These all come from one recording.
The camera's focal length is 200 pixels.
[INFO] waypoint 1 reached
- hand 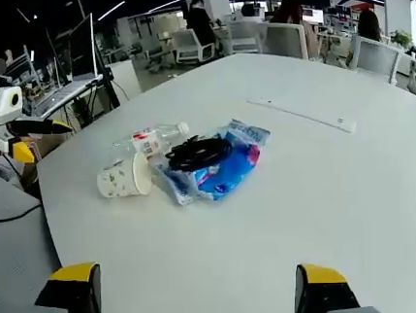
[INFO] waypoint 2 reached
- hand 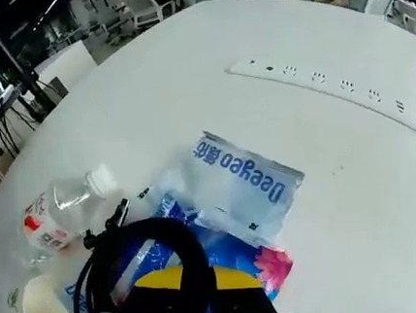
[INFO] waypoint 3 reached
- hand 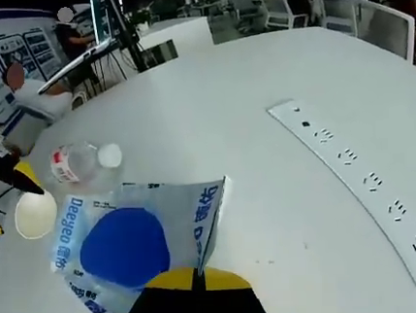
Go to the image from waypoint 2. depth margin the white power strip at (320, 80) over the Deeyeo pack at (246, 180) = 7.7 cm
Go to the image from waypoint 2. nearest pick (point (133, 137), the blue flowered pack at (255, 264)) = the blue flowered pack at (255, 264)
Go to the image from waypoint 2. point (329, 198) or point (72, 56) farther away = point (72, 56)
